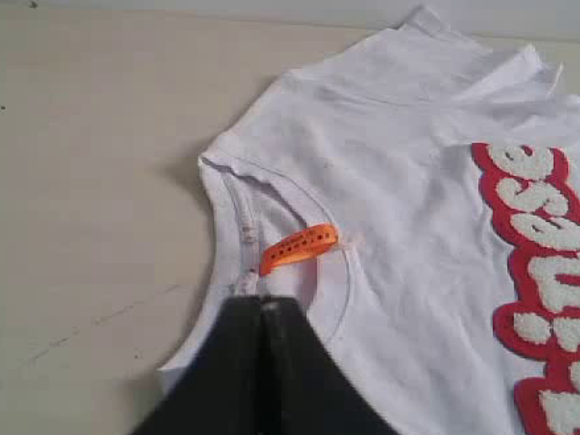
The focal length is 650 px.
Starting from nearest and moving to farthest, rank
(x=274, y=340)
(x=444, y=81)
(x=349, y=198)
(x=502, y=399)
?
(x=274, y=340)
(x=502, y=399)
(x=349, y=198)
(x=444, y=81)

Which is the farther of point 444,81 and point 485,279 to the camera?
point 444,81

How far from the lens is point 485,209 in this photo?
0.434 metres

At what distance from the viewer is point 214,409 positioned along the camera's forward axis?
3.16 inches

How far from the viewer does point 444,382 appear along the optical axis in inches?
12.87

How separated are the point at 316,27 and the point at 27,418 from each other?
480 mm

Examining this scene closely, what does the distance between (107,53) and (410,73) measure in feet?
0.899

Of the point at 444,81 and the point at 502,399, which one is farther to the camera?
the point at 444,81

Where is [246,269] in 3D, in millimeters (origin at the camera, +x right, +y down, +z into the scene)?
(-25, 29, 375)

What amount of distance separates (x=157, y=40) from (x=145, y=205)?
0.821 feet

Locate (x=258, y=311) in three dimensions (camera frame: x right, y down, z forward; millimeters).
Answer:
(-5, 15, 109)

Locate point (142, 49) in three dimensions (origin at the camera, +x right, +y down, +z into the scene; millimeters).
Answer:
(-136, -154, 584)

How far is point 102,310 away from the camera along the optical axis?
344 mm

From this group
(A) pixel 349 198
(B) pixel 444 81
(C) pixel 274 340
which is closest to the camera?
(C) pixel 274 340

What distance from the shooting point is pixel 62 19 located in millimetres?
623

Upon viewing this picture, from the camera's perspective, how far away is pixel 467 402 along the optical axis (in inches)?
12.57

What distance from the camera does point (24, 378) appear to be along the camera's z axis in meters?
0.308

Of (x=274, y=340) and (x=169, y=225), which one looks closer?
(x=274, y=340)

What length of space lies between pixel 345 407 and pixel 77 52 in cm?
55.4

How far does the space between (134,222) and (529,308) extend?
0.233 metres

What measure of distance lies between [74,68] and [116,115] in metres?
0.091

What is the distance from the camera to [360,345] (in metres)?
0.339

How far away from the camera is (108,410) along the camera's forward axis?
0.300 metres
